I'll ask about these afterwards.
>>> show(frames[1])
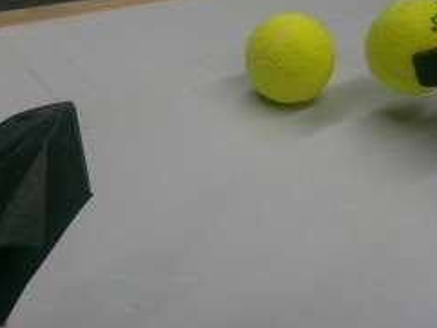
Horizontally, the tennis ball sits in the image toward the right.
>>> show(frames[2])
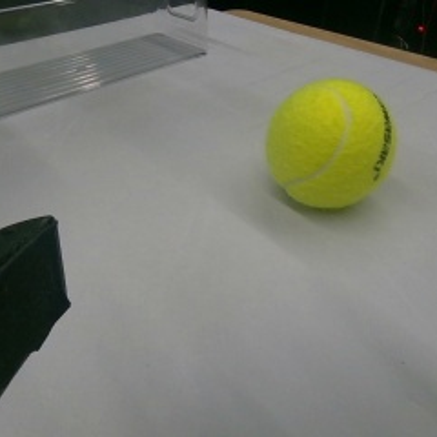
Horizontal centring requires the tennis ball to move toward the left.
